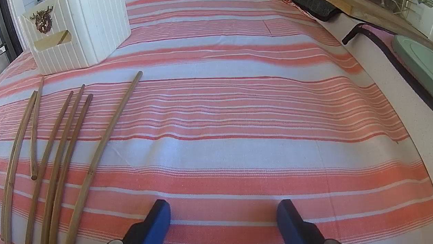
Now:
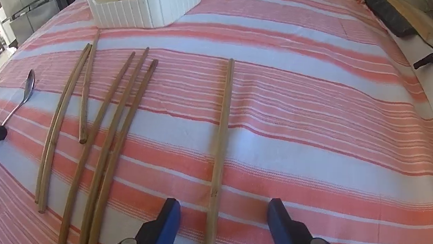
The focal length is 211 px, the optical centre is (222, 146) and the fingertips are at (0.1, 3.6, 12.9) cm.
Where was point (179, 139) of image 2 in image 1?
[113, 158]
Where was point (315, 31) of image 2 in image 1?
[238, 36]
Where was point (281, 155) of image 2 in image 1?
[207, 153]
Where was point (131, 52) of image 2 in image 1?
[70, 92]
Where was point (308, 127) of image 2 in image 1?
[234, 122]
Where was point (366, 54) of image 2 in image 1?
[292, 44]
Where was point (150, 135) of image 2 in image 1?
[88, 161]
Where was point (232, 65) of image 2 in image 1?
[158, 85]
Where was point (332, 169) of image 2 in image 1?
[263, 155]
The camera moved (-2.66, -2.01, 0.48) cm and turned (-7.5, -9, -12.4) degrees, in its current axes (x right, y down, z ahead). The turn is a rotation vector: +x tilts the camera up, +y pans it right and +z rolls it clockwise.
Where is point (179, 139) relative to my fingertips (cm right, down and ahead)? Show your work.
In image 1: (113, 158)
Lens distortion: noticeable, but triangulation still works here
With the camera's turn undone = (113, 158) rotated by (7.5, 9, 12.4) degrees = (154, 112)
Parallax in y = 112 - 139 = -27 px
Pixels from centre = 112 - 146 = -34 px
Depth = (focal length * move down - pixels from centre * move ahead) / parallax = (211 * (-2.01) - (-34) * 0.48) / (-27) = (-424.11 - (-16.32)) / (-27) = -407.79 / (-27) = 15.1 cm
Right of the camera = (x - centre x) * depth / focal length = (179 - 222) * 15.1 / 211 = -3.1 cm
Down from the camera = (y - centre y) * depth / focal length = (139 - 146) * 15.1 / 211 = -0.5 cm
From the fingertips = (right, down, depth) - fingertips = (-3.1, -0.5, 15.1) - (0.1, 3.6, 12.9) = (-3.2, -4.1, 2.2) cm
If I closed now, would that point be between the fingertips? no
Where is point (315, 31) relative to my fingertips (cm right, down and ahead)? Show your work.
In image 1: (238, 36)
Lens distortion: too large to triangulate
Depth by eye ~ 23.4 cm
Right of the camera ~ 12.5 cm
Down from the camera ~ -15.6 cm
From the fingertips = (right, down, depth) - fingertips = (12.5, -15.6, 23.4) - (0.1, 3.6, 12.9) = (12.4, -19.2, 10.5) cm
If I closed now, would that point be between the fingertips? no
